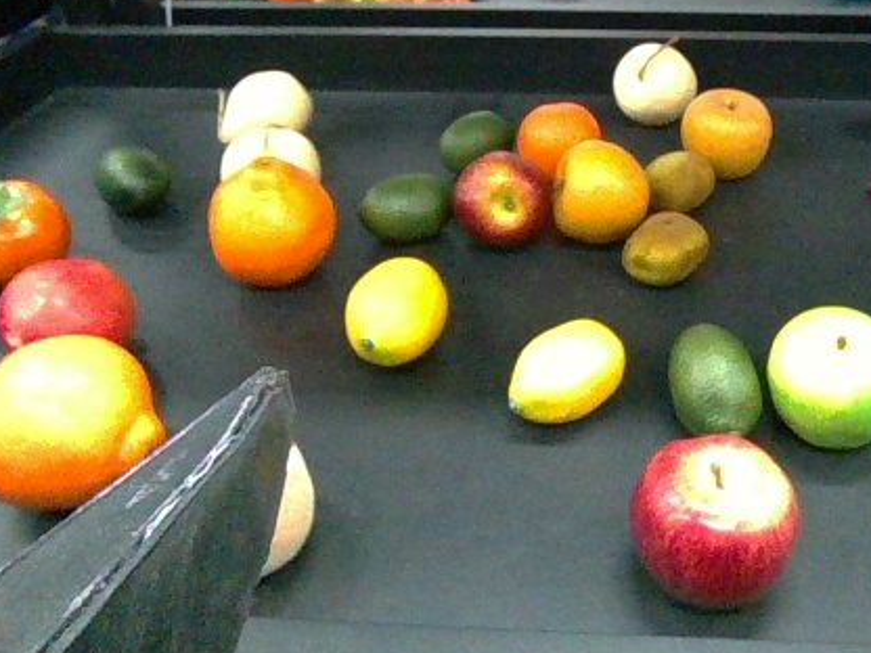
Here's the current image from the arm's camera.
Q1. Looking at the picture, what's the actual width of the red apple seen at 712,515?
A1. 8.3 cm

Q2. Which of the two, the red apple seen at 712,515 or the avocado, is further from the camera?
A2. the avocado

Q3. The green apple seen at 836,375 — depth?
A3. 50.6 cm

